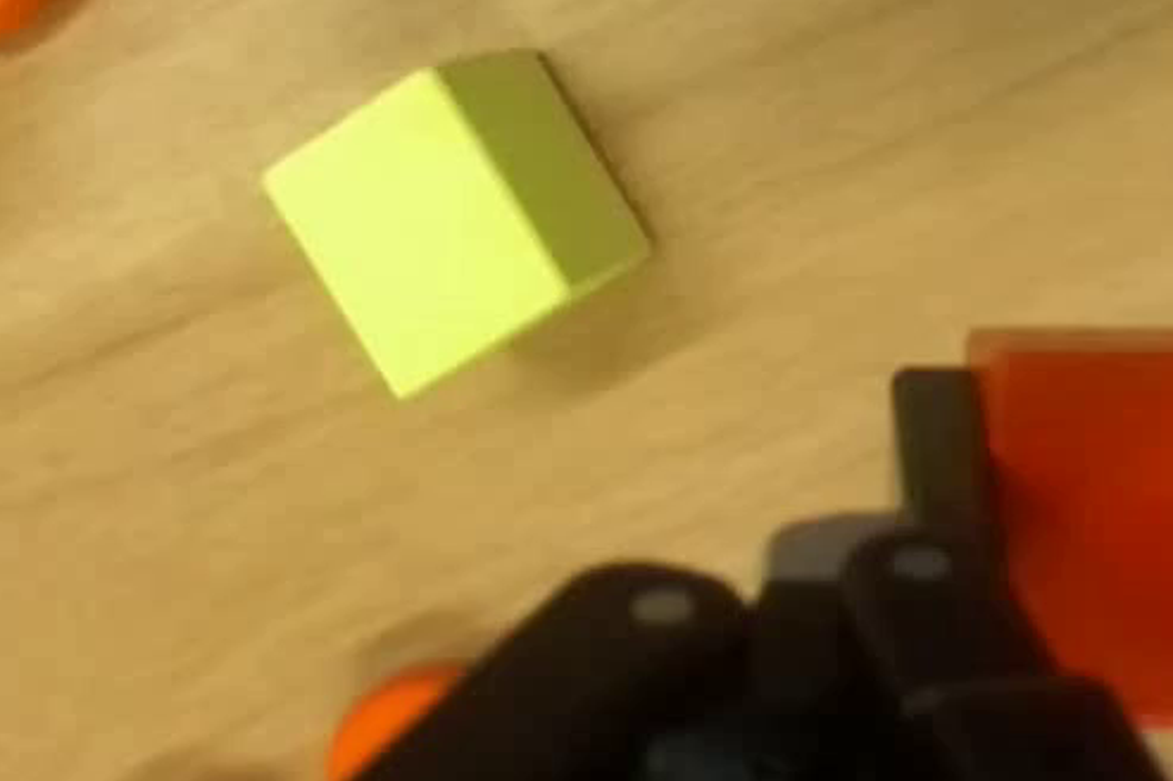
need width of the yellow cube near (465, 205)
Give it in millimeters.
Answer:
39 millimetres
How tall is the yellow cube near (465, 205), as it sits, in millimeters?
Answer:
30 millimetres
